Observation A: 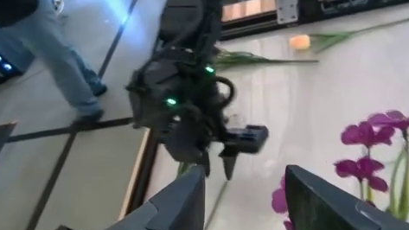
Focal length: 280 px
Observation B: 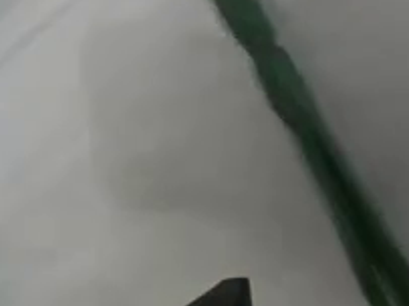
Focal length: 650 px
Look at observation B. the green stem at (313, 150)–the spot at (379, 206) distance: 0.017 m.
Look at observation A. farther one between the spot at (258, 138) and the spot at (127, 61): The spot at (127, 61).
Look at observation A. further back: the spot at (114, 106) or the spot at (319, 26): The spot at (114, 106).
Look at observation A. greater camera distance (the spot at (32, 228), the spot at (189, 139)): The spot at (32, 228).
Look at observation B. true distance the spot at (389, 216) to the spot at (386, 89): 0.024 m.
